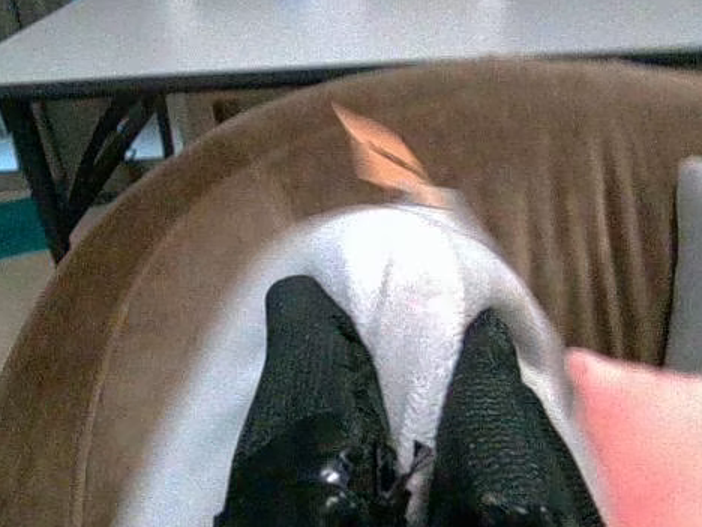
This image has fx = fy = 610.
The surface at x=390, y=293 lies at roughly 0.08 metres from the camera.
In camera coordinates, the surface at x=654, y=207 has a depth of 0.52 metres.
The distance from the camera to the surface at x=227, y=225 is 0.46 metres.
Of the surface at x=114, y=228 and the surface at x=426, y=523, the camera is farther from the surface at x=114, y=228.
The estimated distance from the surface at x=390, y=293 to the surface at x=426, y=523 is 0.03 metres.
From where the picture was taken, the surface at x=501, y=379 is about 0.07 metres away.
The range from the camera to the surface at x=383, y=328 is 0.07 metres.
